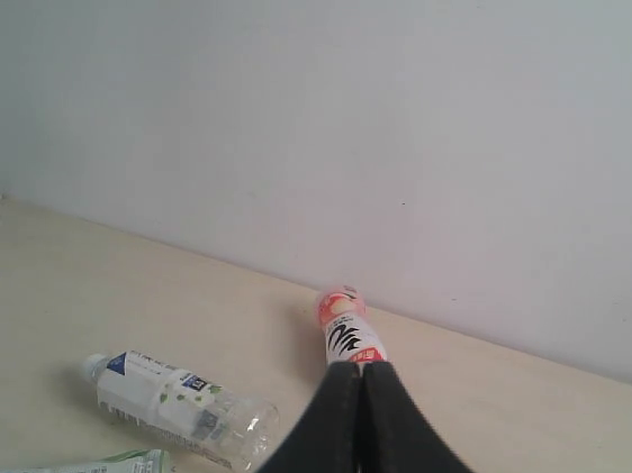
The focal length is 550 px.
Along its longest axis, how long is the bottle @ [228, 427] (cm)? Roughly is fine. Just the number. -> 20
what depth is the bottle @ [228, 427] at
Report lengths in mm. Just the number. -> 479
